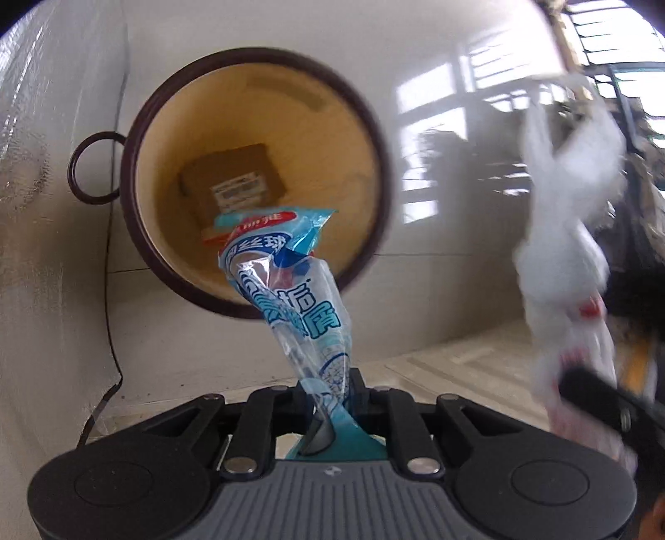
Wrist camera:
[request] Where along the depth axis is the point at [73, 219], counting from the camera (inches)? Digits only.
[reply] 13.0
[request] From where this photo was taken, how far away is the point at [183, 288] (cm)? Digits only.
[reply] 20.7
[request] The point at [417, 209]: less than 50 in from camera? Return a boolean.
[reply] true
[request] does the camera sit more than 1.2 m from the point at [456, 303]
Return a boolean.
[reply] false
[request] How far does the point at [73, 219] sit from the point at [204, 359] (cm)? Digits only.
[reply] 31.8
